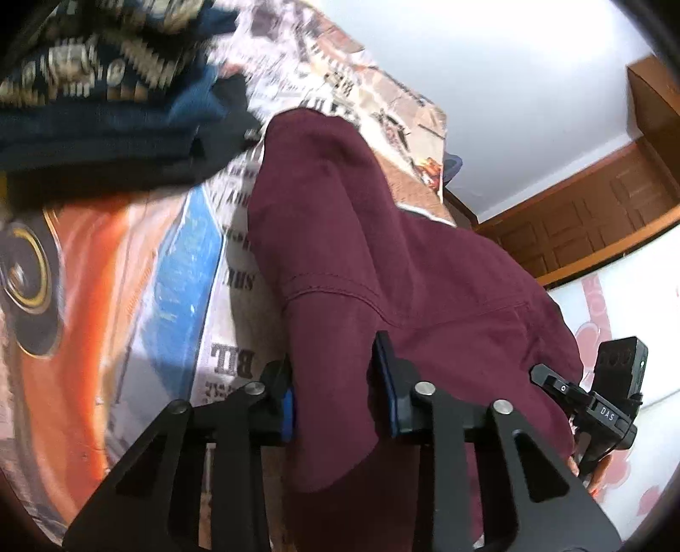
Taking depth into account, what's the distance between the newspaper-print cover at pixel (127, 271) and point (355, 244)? roughly 16.8cm
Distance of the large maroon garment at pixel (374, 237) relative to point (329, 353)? Approximately 8.0cm.
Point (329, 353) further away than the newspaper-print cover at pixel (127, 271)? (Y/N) N
